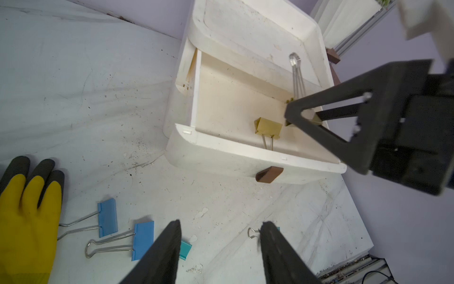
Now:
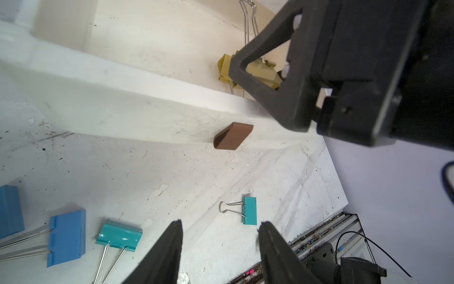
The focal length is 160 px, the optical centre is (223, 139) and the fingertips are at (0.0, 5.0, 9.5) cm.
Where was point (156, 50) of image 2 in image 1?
[218, 116]
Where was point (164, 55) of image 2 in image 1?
[223, 119]
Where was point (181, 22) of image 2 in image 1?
[231, 96]
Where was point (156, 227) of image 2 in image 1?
[199, 242]
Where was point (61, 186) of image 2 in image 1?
[139, 202]
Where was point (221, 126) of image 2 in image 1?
[263, 168]
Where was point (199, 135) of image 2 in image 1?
[246, 172]
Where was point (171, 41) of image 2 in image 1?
[226, 109]
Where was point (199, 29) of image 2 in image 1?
[242, 99]
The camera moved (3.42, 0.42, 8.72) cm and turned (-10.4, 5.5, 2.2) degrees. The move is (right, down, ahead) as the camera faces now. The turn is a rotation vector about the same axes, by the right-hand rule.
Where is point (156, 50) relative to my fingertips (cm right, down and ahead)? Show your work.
Same point in image 1: (218, 116)
Lens distortion: small
With the camera's turn undone = (218, 116) rotated by (10.4, -5.5, -2.2) degrees = (200, 85)
Parallax in x = 200 − 156 = 44 px
Pixels from centre = 200 − 223 = -23 px
Depth = (focal length × move right − pixels from centre × move ahead) / parallax = (160 × 3.42 − (-23) × 8.72) / 44 = (547.2 − (-200.56)) / 44 = 747.76 / 44 = 17.0 cm
Right of the camera ≈ -7.1 cm
Down from the camera ≈ -8.9 cm
From the fingertips = (right, down, depth) − fingertips = (-7.1, -8.9, 17.0) − (0.0, 5.0, 9.5) = (-7.1, -13.9, 7.5) cm
Between the fingers? no
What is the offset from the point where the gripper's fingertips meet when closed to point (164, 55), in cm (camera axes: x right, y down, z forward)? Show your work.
Same point in image 1: (223, 119)
Lens distortion: small
With the camera's turn undone = (223, 119) rotated by (10.4, -5.5, -2.2) degrees = (206, 89)
Parallax in x = 206 − 164 = 42 px
Pixels from centre = 206 − 223 = -17 px
Depth = (focal length × move right − pixels from centre × move ahead) / parallax = (160 × 3.42 − (-17) × 8.72) / 42 = (547.2 − (-148.24)) / 42 = 695.44 / 42 = 16.6 cm
Right of the camera ≈ -6.1 cm
Down from the camera ≈ -8.1 cm
From the fingertips = (right, down, depth) − fingertips = (-6.1, -8.1, 16.6) − (0.0, 5.0, 9.5) = (-6.1, -13.1, 7.1) cm
Between the fingers? no
